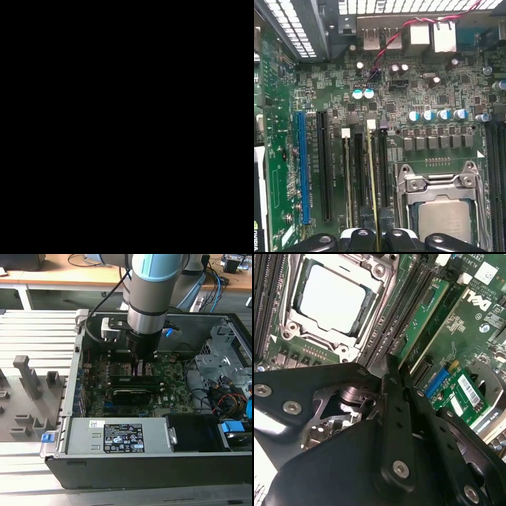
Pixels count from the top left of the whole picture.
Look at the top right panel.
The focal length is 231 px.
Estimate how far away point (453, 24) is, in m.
0.171
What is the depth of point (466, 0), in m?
0.153
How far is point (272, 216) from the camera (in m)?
0.125
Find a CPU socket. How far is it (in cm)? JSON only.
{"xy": [443, 213], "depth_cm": 19.0}
